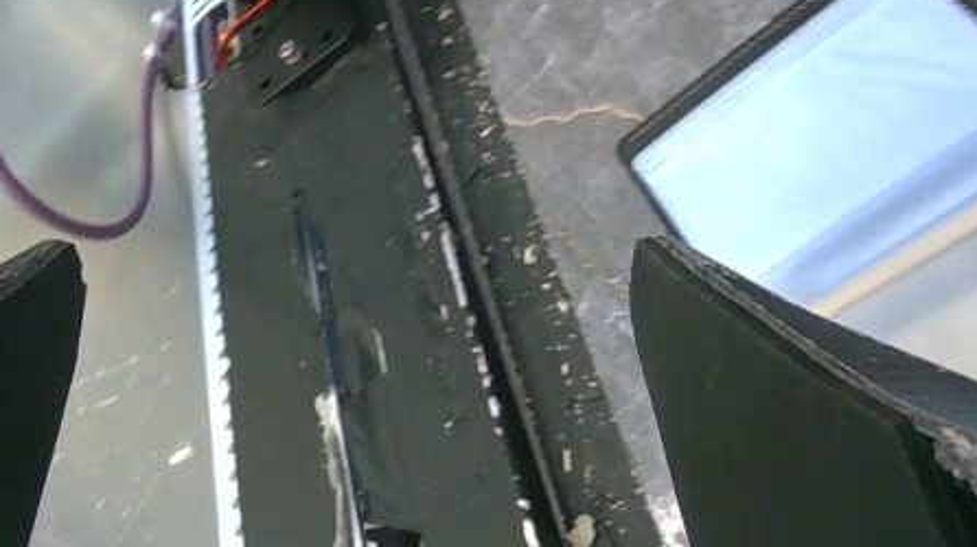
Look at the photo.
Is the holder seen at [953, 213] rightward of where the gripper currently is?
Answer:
yep
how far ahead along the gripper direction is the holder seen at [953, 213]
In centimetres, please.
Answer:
5.3 cm
